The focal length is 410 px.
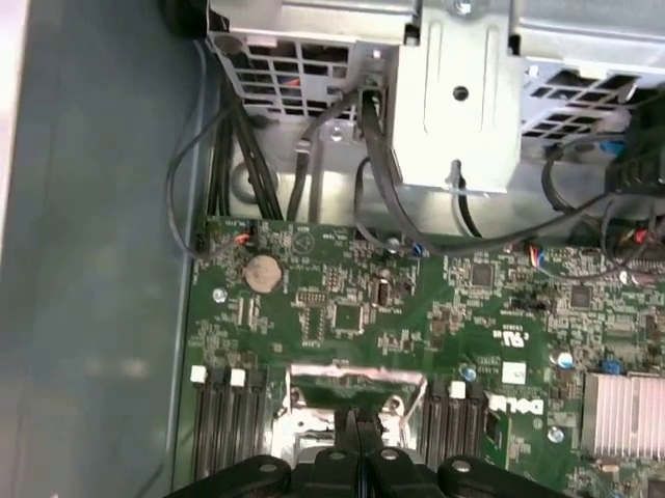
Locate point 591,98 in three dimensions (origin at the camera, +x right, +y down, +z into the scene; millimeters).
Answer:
(119, -71, 185)

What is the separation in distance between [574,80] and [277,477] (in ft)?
0.610

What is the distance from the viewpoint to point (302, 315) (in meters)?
0.230

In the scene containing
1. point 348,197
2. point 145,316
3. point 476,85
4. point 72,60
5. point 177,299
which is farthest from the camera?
point 348,197

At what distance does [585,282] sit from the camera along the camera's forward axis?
0.769ft

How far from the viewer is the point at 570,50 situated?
0.516 feet

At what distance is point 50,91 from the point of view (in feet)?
0.352

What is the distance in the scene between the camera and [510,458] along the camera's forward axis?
0.757 ft

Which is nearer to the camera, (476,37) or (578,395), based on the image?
(476,37)

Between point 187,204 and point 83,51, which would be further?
point 187,204

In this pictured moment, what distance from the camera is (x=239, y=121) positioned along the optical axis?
23.7 cm

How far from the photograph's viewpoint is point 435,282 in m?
0.233

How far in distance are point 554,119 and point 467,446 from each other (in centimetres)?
18.2

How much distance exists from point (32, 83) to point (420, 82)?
0.121 m

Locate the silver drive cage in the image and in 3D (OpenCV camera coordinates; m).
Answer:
(457, 93), at (0.048, -0.060, 0.154)

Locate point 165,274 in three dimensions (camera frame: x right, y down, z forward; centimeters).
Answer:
(-8.0, 1.0, 19.9)

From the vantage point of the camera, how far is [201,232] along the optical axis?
22.5cm

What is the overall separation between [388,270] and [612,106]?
131mm
